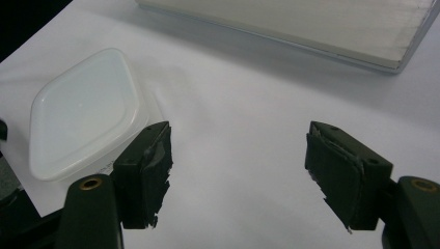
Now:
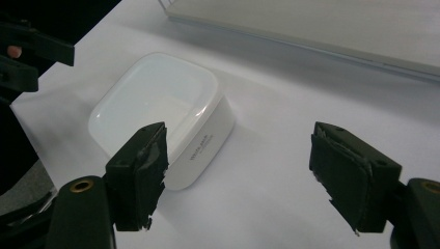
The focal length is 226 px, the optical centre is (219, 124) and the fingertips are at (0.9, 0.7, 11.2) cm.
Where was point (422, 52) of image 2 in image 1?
[370, 44]
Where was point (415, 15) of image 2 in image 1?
[366, 9]
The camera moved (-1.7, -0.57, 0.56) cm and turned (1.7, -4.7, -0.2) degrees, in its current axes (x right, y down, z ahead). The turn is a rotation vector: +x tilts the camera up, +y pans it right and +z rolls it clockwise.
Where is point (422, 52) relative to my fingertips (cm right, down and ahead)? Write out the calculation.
Same point in image 1: (370, 44)
Lens distortion: small
With the camera's turn undone = (370, 44) rotated by (-1.7, 4.7, 0.2) degrees = (397, 47)
Parallax in x = 397 - 422 = -25 px
Pixels from centre = 397 - 219 = 178 px
Depth = (focal length × move right - pixels from centre × move ahead) / parallax = (226 × (-1.7) - 178 × 0.56) / (-25) = (-384.2 - 99.68) / (-25) = -483.88 / (-25) = 19.4 cm
Right of the camera ≈ 17.6 cm
Down from the camera ≈ -6.2 cm
Offset = (right, down, depth) - fingertips = (17.6, -6.2, 19.4) - (0.9, 0.7, 11.2) = (16.7, -6.9, 8.2) cm
Between the fingers? no
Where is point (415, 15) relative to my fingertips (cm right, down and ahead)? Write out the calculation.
Same point in image 1: (366, 9)
Lens distortion: small
With the camera's turn undone = (366, 9) rotated by (-1.7, 4.7, 0.2) degrees = (392, 11)
Parallax in x = 392 - 415 = -23 px
Pixels from centre = 392 - 219 = 173 px
Depth = (focal length × move right - pixels from centre × move ahead) / parallax = (226 × (-1.7) - 173 × 0.56) / (-23) = (-384.2 - 96.88) / (-23) = -481.08 / (-23) = 20.9 cm
Right of the camera = (x - centre x) × depth / focal length = (415 - 219) × 20.9 / 226 = 18.1 cm
Down from the camera = (y - centre y) × depth / focal length = (15 - 124) × 20.9 / 226 = -10.1 cm
Offset = (right, down, depth) - fingertips = (18.1, -10.1, 20.9) - (0.9, 0.7, 11.2) = (17.2, -10.8, 9.7) cm
Between the fingers? no
